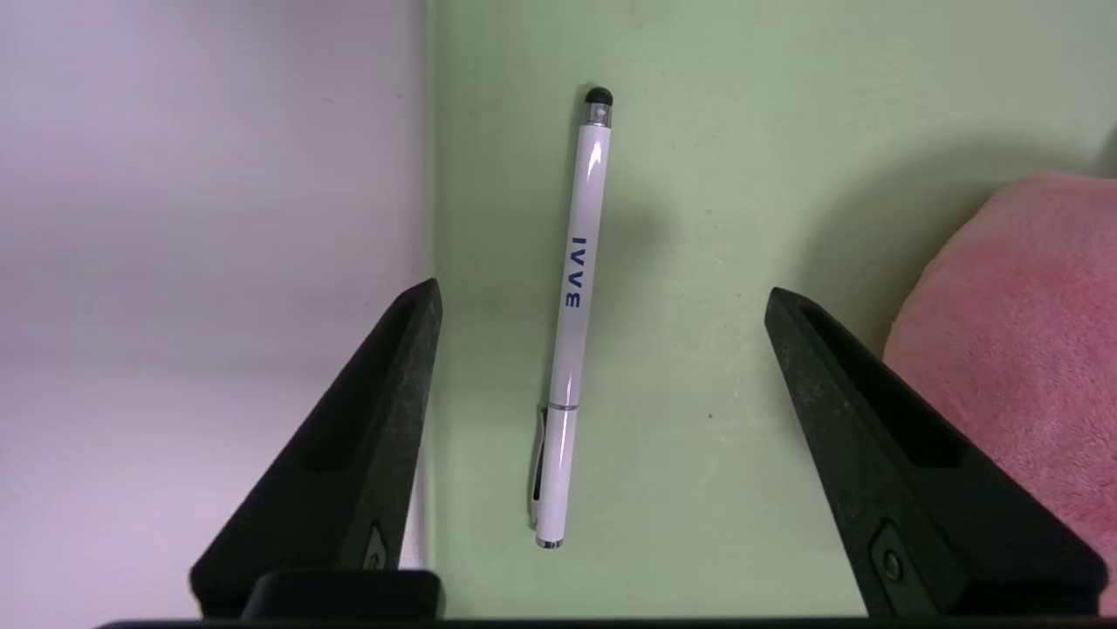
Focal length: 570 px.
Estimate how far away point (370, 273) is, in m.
0.174
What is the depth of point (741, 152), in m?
0.169
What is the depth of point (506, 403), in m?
0.181
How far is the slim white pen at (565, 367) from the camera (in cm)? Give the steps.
Actual size ≈ 14.6 cm
Edge pixels: (545, 548), (598, 87)
Apparent size = √((598 - 545)² + (548 - 87)²) = 464 px
Distance from the camera = focal length · actual size / apparent size = 570 · 14.6 / 464 = 17.9 cm
